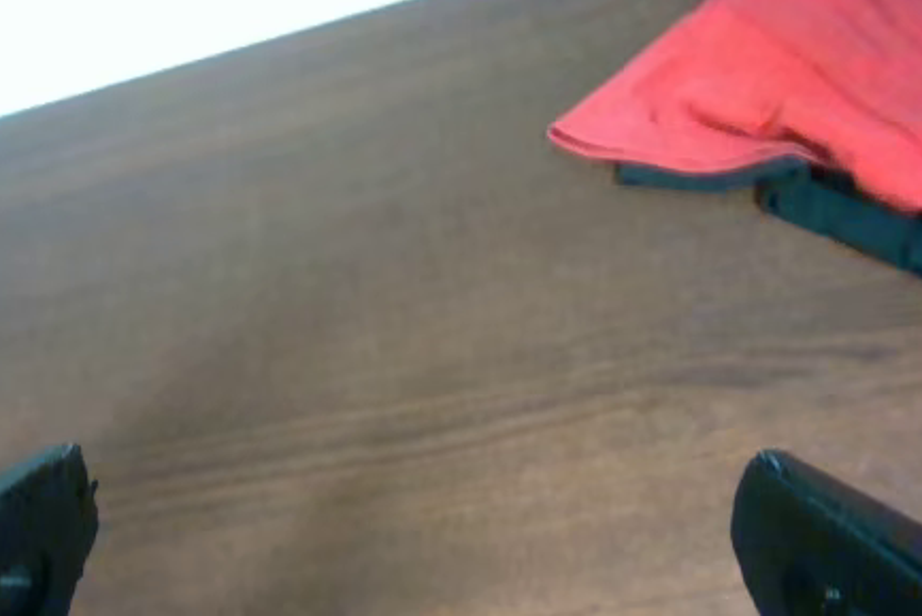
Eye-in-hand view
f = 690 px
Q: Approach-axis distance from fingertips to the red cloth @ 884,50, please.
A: Estimated 13.3 inches.
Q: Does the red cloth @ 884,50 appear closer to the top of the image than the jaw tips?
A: Yes.
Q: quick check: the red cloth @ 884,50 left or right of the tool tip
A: Hmm, right.
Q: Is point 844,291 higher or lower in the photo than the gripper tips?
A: Point 844,291 is higher in the photo.
